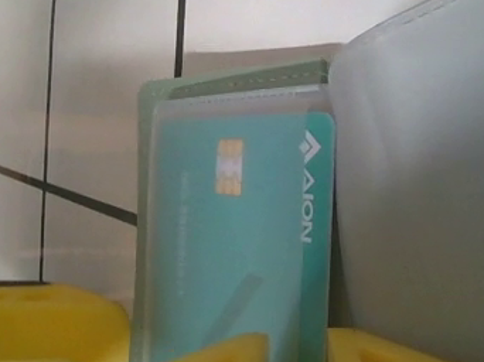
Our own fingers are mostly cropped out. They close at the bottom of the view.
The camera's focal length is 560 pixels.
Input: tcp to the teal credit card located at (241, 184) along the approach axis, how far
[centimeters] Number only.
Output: 4
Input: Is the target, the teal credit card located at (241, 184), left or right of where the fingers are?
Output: left
